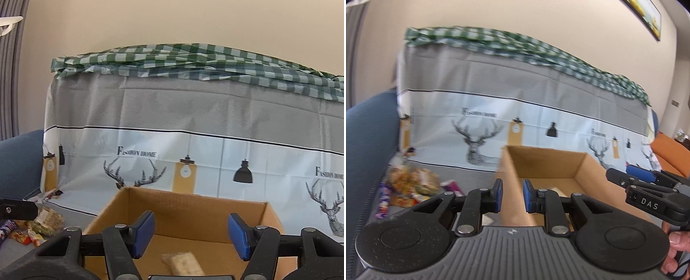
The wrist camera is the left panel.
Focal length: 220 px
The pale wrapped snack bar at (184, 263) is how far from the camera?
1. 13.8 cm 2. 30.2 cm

2. 30.2 cm

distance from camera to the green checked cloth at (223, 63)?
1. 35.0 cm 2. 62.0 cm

2. 62.0 cm

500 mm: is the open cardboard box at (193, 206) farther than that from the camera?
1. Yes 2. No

2. No

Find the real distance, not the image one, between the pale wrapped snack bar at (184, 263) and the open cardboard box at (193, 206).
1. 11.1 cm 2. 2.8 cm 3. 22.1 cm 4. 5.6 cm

1. 11.1 cm

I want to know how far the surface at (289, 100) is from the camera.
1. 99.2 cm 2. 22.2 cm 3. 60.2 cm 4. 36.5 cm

3. 60.2 cm

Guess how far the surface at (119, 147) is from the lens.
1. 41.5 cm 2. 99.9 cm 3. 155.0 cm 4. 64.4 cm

4. 64.4 cm

